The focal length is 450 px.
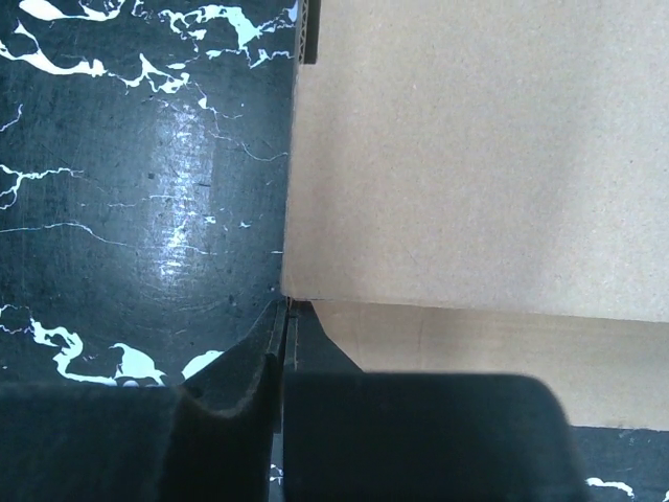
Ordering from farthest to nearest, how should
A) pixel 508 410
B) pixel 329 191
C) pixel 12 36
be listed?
1. pixel 12 36
2. pixel 329 191
3. pixel 508 410

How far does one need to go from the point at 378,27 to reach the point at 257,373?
86 mm

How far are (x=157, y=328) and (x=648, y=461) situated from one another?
0.230 meters

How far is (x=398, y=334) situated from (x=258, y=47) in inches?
4.81

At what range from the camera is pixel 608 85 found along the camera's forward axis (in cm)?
12.1

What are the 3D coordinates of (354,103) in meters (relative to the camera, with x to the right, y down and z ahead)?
(0.005, -0.037, 0.114)

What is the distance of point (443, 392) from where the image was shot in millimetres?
34

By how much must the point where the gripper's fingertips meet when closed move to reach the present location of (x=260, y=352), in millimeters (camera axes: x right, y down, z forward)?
(0, 2, -54)

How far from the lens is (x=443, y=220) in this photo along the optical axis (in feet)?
0.399

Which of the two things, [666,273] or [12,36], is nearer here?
[666,273]

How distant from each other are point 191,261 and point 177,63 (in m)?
0.076

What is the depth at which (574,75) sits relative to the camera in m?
0.119

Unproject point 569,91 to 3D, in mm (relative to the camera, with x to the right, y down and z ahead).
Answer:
(60, -41, 119)

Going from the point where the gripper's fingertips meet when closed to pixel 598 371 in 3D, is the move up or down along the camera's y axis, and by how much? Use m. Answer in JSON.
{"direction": "down", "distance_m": 0.034}

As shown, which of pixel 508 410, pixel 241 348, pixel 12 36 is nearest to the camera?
pixel 508 410

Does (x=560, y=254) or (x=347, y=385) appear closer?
(x=347, y=385)

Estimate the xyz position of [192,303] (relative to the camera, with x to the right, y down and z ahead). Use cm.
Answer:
(-5.8, 2.2, 18.3)

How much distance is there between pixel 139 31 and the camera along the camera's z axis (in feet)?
0.537

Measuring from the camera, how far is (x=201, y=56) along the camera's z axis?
0.548 feet

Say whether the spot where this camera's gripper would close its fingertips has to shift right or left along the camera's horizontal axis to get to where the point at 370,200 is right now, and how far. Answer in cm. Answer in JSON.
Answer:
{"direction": "right", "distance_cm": 2.5}

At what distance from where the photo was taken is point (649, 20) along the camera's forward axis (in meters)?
0.119

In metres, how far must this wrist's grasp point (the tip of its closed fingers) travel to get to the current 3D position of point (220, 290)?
0.047

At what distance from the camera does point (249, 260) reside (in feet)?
0.597

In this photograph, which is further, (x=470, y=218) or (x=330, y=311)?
(x=330, y=311)

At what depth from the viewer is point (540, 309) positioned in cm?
12.9

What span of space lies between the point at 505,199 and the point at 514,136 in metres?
0.016
